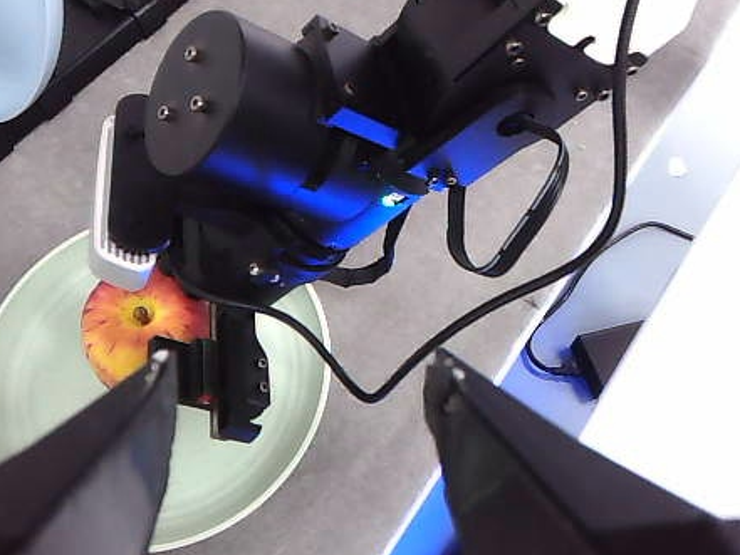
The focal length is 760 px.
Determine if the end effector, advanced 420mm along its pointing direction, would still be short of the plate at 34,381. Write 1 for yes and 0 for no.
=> 0
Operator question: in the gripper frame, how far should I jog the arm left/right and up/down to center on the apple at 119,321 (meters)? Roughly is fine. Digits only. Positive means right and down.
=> [-0.08, 0.09]
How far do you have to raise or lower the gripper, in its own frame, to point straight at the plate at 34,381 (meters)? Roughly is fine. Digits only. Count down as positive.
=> 0.17
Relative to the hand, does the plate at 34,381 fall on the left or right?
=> left
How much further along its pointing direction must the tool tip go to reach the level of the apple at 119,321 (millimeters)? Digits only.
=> 191
